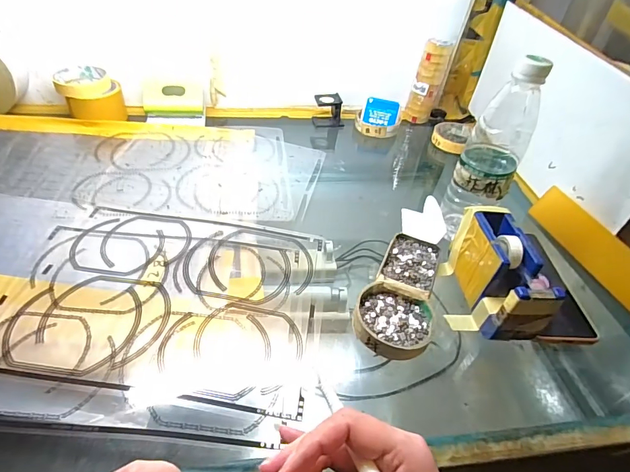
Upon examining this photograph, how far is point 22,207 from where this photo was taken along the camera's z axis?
477 millimetres

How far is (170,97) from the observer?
2.178ft

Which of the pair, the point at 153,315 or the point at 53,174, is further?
the point at 53,174

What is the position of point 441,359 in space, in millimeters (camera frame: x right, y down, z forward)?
(186, 183, 588)

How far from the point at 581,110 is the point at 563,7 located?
41.6 cm

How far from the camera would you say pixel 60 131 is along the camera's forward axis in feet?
2.063

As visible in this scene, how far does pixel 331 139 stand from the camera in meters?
0.782

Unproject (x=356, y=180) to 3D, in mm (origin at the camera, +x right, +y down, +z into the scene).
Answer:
(96, -131, 923)

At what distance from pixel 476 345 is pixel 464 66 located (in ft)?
1.807

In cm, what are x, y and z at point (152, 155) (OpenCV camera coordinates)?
(-25.2, -12.4, 59.3)

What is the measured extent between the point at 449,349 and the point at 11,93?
2.664 feet

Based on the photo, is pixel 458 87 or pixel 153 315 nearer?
pixel 153 315

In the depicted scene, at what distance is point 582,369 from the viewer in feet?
1.993

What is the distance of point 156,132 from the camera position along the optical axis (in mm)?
640

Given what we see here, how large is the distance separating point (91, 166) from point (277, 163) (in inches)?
10.74

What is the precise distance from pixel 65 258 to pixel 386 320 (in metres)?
0.357

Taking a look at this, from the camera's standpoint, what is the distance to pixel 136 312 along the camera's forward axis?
379mm

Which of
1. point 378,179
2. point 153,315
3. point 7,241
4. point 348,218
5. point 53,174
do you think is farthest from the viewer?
point 378,179

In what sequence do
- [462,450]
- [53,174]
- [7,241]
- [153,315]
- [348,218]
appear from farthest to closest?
[348,218] > [53,174] > [7,241] > [153,315] > [462,450]

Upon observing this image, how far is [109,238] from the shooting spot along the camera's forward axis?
452 mm

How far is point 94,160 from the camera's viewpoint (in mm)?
574

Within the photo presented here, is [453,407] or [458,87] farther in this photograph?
[458,87]

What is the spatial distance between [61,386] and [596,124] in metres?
0.680
